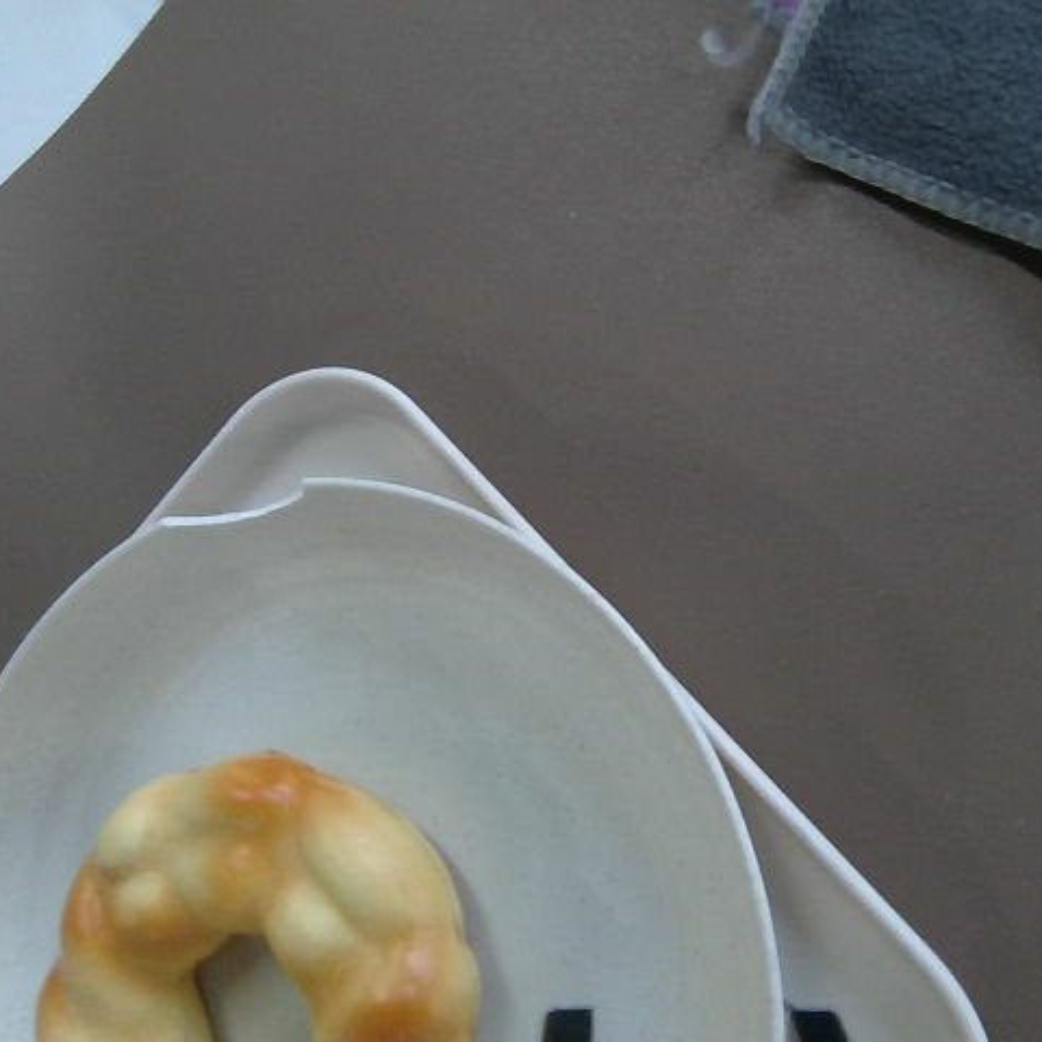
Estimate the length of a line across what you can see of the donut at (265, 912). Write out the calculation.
True size ≈ 8.2 cm
Edge pixels: (70, 897), (459, 897)
Apparent size = 459 − 70 = 389 px
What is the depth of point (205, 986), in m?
0.222
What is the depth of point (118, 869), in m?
0.198
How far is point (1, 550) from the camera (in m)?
0.285
